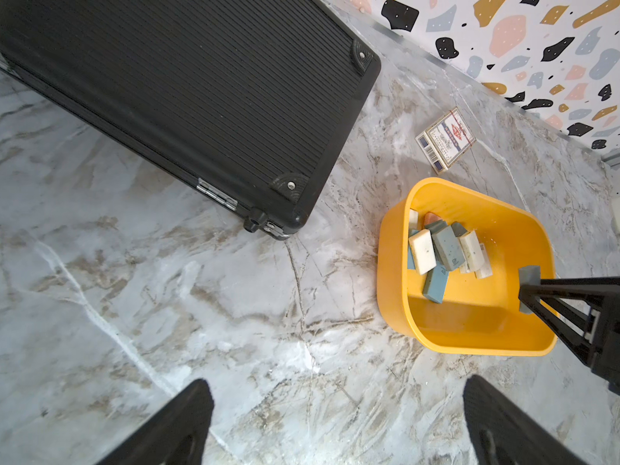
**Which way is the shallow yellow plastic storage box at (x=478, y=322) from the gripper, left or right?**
Right

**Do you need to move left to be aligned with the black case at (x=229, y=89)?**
Yes

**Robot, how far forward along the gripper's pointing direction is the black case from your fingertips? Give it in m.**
0.166 metres

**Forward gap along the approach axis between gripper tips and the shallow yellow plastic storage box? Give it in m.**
0.203 metres

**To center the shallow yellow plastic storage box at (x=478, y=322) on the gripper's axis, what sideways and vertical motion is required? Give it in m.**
Right: 0.186 metres and down: 0.158 metres

